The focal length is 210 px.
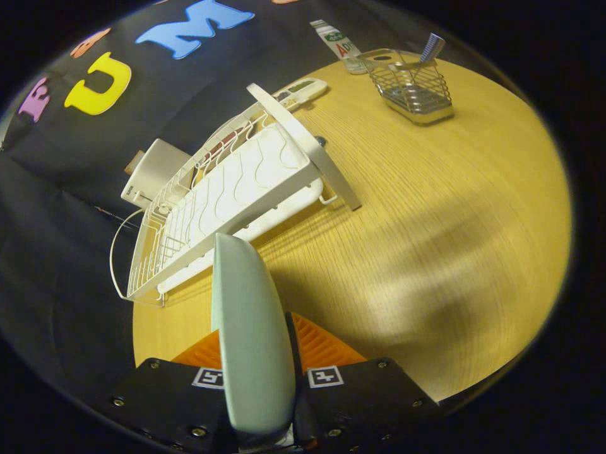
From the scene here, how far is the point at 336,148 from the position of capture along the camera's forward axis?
9.65 inches

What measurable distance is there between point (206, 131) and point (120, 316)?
3.078ft

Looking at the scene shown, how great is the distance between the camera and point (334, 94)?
320mm

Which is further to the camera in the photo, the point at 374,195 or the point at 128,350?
the point at 128,350

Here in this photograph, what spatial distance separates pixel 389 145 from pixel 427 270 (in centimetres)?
15.6

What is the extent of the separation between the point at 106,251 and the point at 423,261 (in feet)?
3.432

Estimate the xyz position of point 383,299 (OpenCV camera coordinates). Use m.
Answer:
(0.063, 0.062, 0.141)

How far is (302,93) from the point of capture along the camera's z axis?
35.6cm

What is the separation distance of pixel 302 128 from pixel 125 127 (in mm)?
804

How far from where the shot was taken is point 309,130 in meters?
0.298

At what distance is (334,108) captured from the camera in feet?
0.968

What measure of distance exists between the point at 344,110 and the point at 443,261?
28.4 cm

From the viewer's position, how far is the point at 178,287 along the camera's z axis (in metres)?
0.299

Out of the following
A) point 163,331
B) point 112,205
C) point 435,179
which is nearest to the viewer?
point 435,179

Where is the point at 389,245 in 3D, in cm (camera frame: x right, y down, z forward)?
(7.1, 1.7, 16.0)

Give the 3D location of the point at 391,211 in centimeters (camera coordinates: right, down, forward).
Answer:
(7.9, -1.6, 17.2)

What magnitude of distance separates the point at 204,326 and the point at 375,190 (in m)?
0.282

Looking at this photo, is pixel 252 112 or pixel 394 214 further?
pixel 252 112

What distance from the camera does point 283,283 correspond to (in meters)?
0.196

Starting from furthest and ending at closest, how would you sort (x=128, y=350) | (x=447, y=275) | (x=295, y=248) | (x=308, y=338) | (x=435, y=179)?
1. (x=128, y=350)
2. (x=295, y=248)
3. (x=435, y=179)
4. (x=447, y=275)
5. (x=308, y=338)

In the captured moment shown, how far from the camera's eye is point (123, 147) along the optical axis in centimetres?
51.0

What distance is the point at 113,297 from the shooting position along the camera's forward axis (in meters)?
0.540

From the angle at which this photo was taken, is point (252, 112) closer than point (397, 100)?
No
